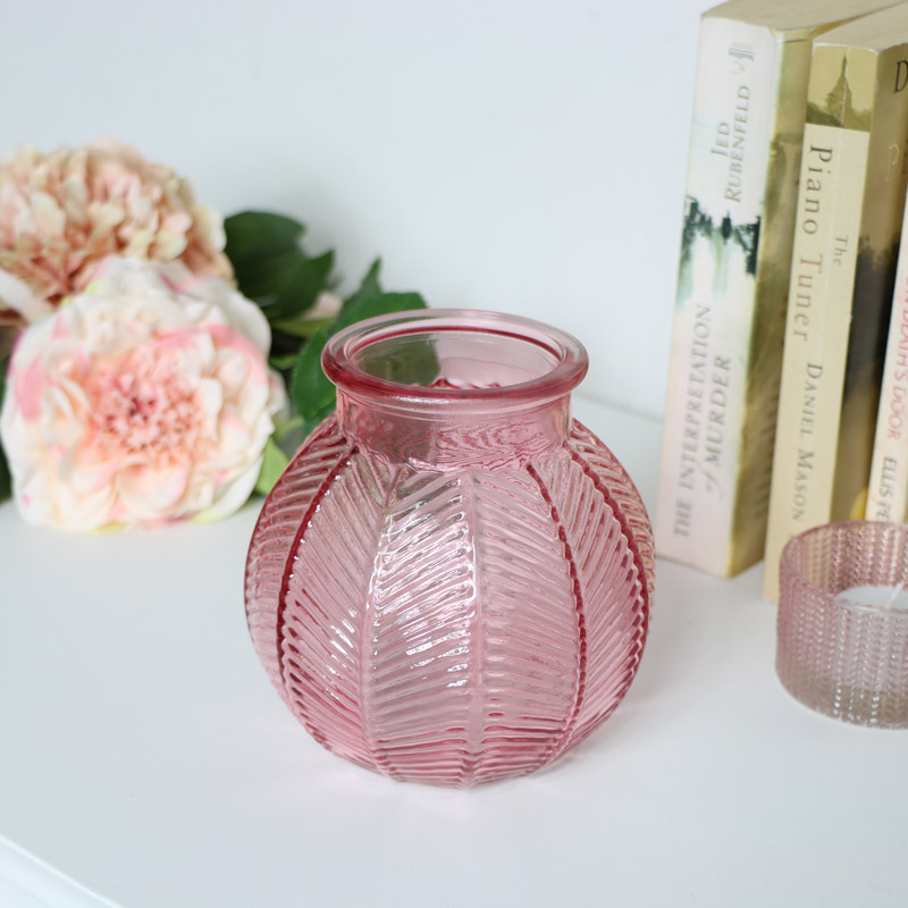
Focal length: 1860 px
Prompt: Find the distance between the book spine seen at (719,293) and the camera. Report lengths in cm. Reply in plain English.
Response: The distance from the camera to the book spine seen at (719,293) comes out to 71.3 cm.

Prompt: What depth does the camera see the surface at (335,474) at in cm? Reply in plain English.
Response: The estimated depth of the surface at (335,474) from the camera is 60.1 cm.

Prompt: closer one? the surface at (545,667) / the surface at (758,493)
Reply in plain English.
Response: Of the surface at (545,667) and the surface at (758,493), the one in front from the camera's view is the surface at (545,667).

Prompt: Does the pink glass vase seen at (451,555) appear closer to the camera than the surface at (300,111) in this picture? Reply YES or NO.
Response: YES.

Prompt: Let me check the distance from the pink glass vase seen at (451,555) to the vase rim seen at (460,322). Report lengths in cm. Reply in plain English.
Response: The distance from the pink glass vase seen at (451,555) to the vase rim seen at (460,322) is 9.5 cm.

